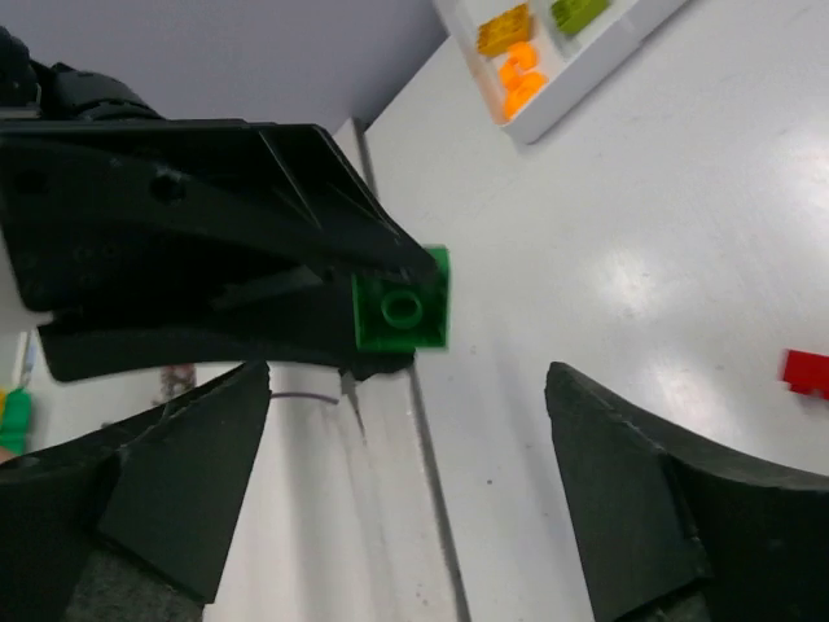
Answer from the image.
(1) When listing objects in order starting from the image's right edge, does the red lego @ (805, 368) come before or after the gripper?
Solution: before
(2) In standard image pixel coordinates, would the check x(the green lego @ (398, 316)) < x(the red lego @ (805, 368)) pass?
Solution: yes
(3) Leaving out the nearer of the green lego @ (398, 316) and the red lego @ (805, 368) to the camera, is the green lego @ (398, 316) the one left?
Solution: no
